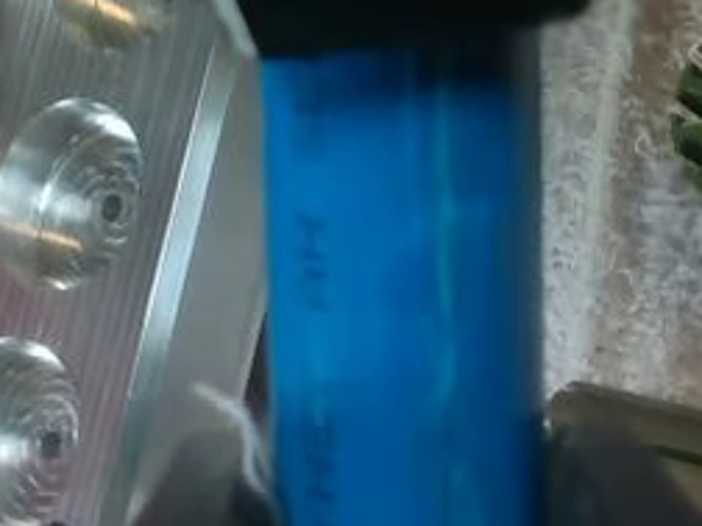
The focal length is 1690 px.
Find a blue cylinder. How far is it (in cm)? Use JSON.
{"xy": [405, 310], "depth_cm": 8.1}
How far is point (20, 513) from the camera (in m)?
0.332
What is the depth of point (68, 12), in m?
0.363
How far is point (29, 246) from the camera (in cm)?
35.0
